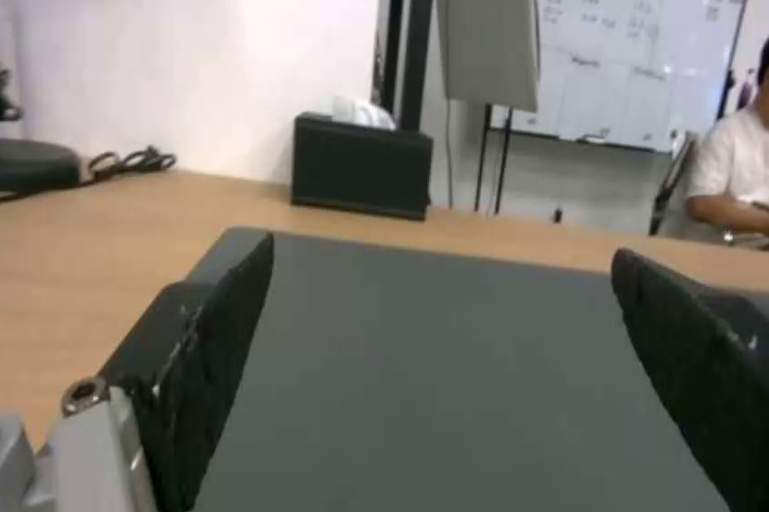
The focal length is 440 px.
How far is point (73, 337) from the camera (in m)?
0.294
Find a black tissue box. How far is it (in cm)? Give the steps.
Location: (354, 168)
Endpoints: (294, 157), (429, 174)
Size in pixels = √((429 − 294)² + (174 − 157)²) = 136 px
Actual size ≈ 19.9 cm
Distance from the camera = focal length × actual size / size in pixels = 440 × 19.9 / 136 = 64.4 cm
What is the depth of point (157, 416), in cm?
7.6
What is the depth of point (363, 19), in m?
0.728
